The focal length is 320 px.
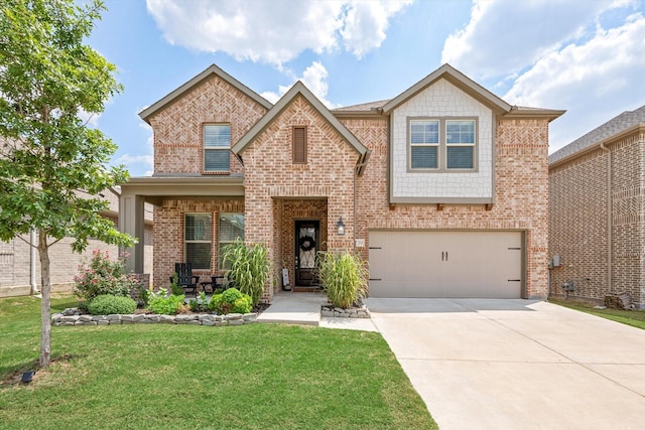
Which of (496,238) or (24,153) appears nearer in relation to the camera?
(24,153)

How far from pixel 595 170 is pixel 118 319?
49.3ft

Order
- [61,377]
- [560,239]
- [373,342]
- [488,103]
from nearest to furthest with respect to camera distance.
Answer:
[61,377]
[373,342]
[488,103]
[560,239]

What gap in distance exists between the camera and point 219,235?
34.1ft

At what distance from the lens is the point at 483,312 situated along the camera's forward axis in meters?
7.93

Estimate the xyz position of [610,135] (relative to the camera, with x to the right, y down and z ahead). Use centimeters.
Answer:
(980, -271, 1096)

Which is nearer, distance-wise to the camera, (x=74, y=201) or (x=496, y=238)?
(x=74, y=201)

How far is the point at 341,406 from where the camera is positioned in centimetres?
337

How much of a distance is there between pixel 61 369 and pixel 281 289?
6334 millimetres

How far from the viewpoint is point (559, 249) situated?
12992mm

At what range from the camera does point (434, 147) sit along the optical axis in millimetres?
9727

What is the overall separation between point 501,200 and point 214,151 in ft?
30.5

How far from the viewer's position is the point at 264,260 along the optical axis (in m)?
7.57

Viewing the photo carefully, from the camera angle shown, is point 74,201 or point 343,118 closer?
point 74,201

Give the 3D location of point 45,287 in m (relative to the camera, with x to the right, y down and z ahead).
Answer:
(-3.88, 1.02, 4.51)

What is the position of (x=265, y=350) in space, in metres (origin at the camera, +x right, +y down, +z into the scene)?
(-0.86, 2.05, 4.86)

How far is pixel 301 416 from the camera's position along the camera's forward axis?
3188 millimetres

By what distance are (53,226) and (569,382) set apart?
275 inches

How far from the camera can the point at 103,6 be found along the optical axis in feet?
15.4

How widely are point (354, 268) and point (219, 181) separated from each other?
14.4 ft

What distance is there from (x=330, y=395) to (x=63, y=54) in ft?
18.1

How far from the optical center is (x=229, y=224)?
34.2ft

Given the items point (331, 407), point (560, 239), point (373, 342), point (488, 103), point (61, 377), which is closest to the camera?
point (331, 407)
